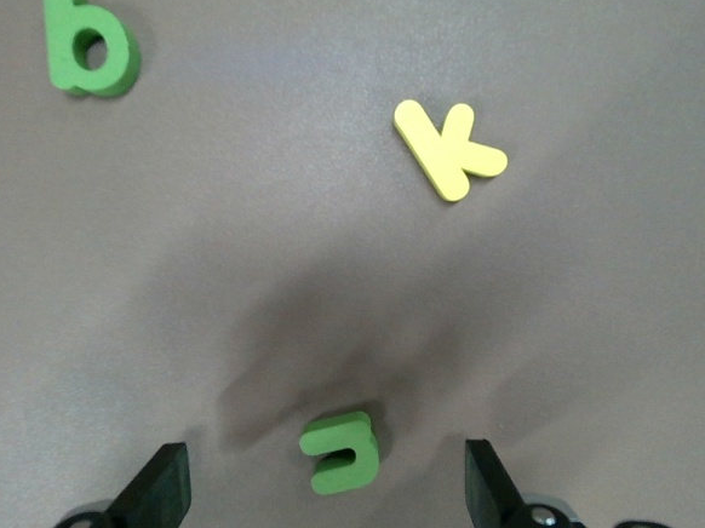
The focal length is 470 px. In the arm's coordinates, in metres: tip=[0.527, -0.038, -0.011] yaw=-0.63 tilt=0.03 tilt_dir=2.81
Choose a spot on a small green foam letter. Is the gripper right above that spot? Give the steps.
Small green foam letter: at (78, 24)
Going straight down, the gripper lands at: (327, 448)
Offset right in the image ≈ -0.069 m
Offset up in the image ≈ 0.138 m
Image right, in the arm's axes = (cos(yaw), sin(yaw)) = (cos(-0.63), sin(-0.63)) = (0.808, -0.589)
Image up, in the arm's axes = (-sin(yaw), cos(yaw)) = (0.589, 0.808)
Move = offset right × image right + offset up × image up = -0.069 × (0.808, -0.589) + 0.138 × (0.589, 0.808) = (0.026, 0.152) m
Goal = tip + move = (0.527, -0.038) + (0.026, 0.152) = (0.553, 0.114) m
Length of the move = √(0.026² + 0.152²) = 0.154 m
Lined up (within 0.02 m)? 0.154 ≥ 0.02, so no
